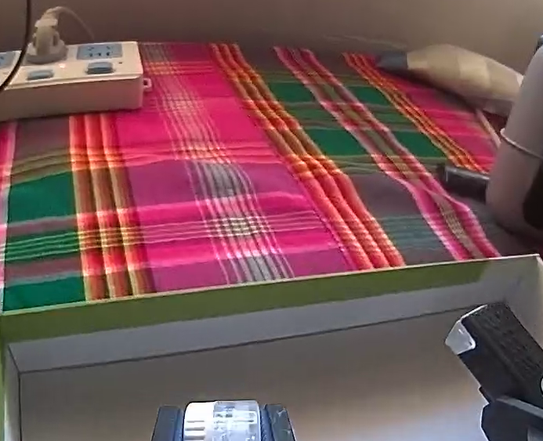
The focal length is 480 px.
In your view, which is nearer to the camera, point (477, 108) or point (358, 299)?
point (358, 299)

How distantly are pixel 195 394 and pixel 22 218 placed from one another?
0.426ft

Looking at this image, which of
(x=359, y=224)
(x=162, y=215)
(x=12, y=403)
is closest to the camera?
(x=12, y=403)

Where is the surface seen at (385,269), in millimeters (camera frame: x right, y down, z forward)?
(44, 18, 182)

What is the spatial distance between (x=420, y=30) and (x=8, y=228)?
0.487 metres

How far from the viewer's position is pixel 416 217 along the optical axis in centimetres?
28.2

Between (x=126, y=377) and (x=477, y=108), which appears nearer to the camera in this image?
(x=126, y=377)

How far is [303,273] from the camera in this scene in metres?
0.225

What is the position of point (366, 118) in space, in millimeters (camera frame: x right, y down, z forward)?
(76, -82, 376)

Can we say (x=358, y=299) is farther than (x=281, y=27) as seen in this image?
No

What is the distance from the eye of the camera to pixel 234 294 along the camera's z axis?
164mm

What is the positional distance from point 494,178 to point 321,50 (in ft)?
0.875

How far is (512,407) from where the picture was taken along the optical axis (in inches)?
5.29

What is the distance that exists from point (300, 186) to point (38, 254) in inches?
5.87

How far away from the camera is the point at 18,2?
38.6 cm

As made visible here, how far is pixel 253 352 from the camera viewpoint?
0.183 metres

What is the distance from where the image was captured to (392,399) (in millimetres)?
179

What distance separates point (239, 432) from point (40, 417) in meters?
0.088

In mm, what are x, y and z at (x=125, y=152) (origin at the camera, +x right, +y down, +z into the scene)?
(-85, -42, 277)

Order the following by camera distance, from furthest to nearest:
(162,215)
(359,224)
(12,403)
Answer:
(359,224), (162,215), (12,403)

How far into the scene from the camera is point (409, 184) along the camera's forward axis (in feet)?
1.013

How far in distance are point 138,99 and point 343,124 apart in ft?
0.494

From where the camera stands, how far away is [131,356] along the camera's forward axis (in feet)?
0.551
